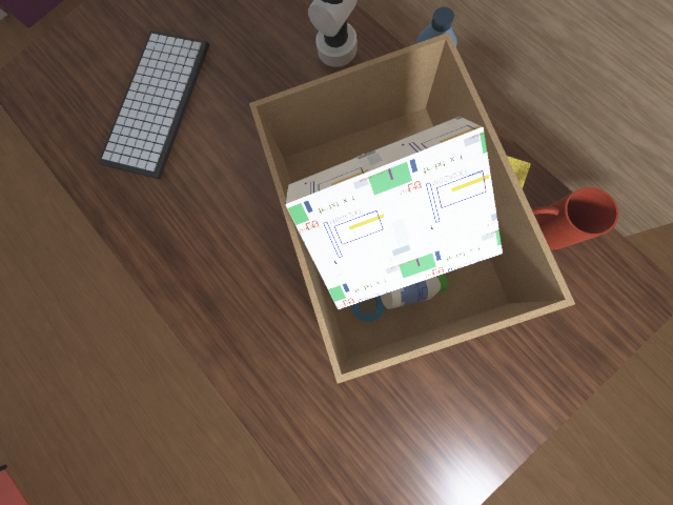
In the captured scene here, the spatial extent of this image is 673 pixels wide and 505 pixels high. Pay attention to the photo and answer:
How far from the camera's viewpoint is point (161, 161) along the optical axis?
66.5 centimetres

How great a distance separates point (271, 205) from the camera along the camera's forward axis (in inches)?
25.44

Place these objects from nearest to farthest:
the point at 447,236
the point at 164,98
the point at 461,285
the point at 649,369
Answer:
1. the point at 447,236
2. the point at 461,285
3. the point at 164,98
4. the point at 649,369

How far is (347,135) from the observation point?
654 millimetres

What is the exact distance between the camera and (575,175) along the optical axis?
39.04 inches

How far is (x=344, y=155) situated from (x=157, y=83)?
1.334ft

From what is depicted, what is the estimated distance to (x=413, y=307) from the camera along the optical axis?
0.590 meters

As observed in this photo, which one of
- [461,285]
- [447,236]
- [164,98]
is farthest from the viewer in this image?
[164,98]

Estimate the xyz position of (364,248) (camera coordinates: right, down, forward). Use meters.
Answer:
(0.032, -0.004, 0.401)

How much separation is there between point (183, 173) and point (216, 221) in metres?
0.122

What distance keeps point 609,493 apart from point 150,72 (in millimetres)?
1704

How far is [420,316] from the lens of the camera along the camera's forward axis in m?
0.587

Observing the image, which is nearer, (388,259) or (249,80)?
(388,259)

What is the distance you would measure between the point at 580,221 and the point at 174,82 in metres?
0.788

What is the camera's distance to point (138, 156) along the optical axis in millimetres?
668

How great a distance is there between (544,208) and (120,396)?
4.758 feet

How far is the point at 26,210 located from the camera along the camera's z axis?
1.424 metres

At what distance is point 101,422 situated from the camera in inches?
49.26

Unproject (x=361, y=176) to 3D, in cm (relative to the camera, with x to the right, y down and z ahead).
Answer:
(2.5, -7.9, 35.7)

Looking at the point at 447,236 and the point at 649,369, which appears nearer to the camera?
the point at 447,236

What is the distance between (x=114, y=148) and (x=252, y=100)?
0.286 metres

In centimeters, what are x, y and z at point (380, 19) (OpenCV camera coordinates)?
(14.9, -79.7, 118.6)
